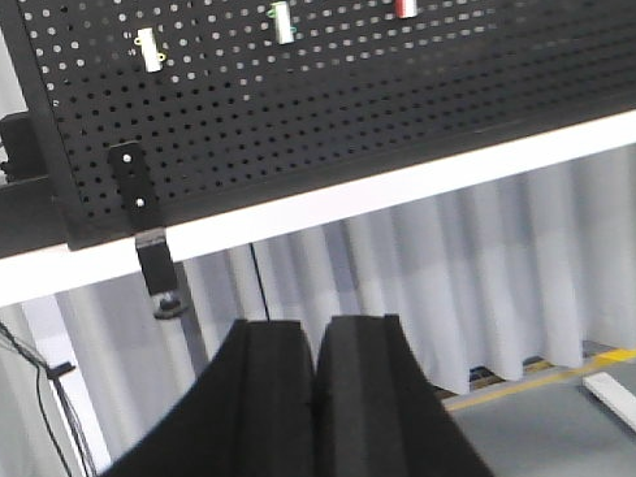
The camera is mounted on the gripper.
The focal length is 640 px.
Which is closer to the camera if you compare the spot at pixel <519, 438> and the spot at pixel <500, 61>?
The spot at pixel <500, 61>
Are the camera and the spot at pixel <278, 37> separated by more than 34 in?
No
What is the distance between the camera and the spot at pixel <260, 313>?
55.8 in
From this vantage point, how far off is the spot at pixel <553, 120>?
28.3 in
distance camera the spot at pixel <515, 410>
62.5 in
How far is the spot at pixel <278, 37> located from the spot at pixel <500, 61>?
9.7 in
